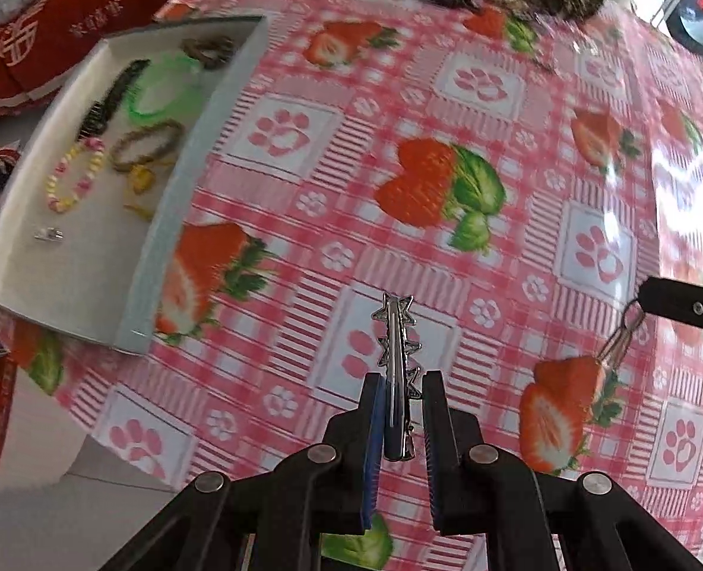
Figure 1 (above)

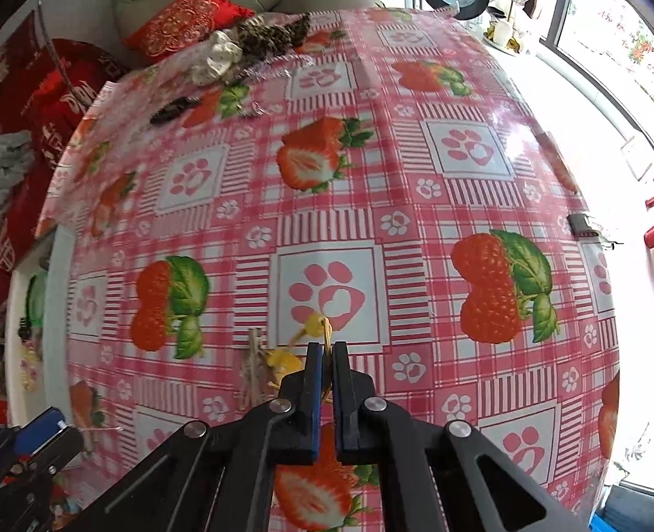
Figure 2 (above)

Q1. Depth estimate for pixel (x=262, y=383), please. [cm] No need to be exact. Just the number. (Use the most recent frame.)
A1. 16

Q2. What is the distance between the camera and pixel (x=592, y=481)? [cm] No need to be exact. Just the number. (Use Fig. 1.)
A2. 6

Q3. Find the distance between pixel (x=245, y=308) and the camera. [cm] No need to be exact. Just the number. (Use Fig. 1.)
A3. 22

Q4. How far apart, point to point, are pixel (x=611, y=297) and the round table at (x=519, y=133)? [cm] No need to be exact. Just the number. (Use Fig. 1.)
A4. 15

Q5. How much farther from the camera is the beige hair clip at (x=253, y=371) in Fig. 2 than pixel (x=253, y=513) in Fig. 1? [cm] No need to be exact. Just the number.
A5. 10

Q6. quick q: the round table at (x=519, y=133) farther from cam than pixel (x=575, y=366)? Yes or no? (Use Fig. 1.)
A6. yes

